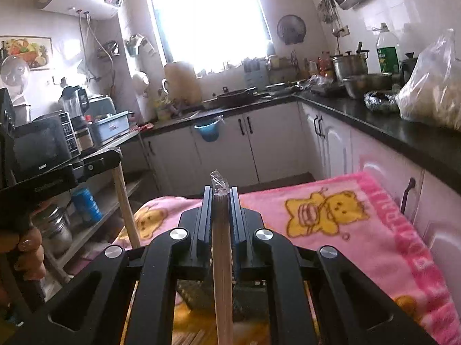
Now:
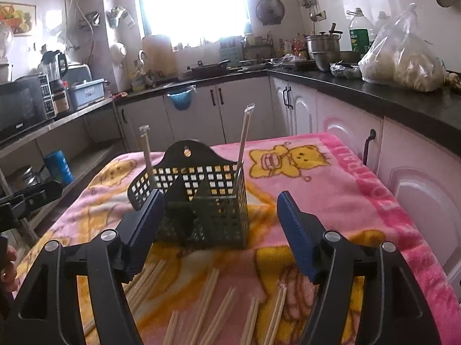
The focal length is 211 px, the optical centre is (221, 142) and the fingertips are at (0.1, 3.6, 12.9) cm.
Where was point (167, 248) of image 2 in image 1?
[205, 319]
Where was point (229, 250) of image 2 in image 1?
[267, 324]
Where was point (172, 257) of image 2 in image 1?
[210, 329]
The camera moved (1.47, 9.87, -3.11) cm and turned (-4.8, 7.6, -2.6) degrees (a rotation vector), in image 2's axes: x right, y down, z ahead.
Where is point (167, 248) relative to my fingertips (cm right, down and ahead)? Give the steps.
Match in image 1: (205, 319)
Lens distortion: too large to triangulate
Depth by eye ~ 31.0 cm
Right of the camera ~ -8.9 cm
Down from the camera ~ 17.8 cm
From the fingertips = (right, down, depth) - fingertips = (-8.9, 17.8, 31.0) - (0.1, 3.6, 12.9) = (-9.0, 14.2, 18.1) cm
Between the fingers? no
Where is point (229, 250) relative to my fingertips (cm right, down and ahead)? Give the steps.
Match in image 1: (267, 324)
Lens distortion: too large to triangulate
Depth by eye ~ 28.8 cm
Right of the camera ~ 1.3 cm
Down from the camera ~ 16.5 cm
From the fingertips = (right, down, depth) - fingertips = (1.3, 16.5, 28.8) - (0.1, 3.6, 12.9) = (1.2, 12.9, 15.9) cm
Between the fingers? no
